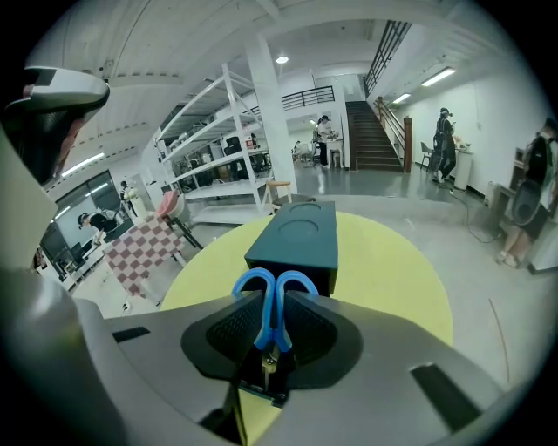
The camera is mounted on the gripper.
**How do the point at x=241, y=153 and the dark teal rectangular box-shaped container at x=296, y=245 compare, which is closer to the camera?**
the dark teal rectangular box-shaped container at x=296, y=245

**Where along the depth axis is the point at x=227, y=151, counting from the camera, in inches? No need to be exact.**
approximately 85 in

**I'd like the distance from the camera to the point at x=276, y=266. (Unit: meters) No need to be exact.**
approximately 0.19 m

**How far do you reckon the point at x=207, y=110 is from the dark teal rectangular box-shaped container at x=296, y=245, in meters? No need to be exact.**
approximately 2.27 m

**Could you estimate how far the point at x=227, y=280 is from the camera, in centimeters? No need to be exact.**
approximately 26 cm

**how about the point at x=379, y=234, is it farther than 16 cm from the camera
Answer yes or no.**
yes

